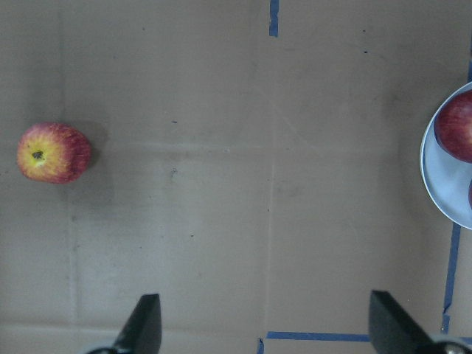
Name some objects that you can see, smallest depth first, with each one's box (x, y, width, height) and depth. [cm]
red apple: [434, 91, 38, 72], 35.0 cm
red apple: [17, 122, 74, 62], 35.5 cm
white bowl: [420, 83, 52, 146], 40.5 cm

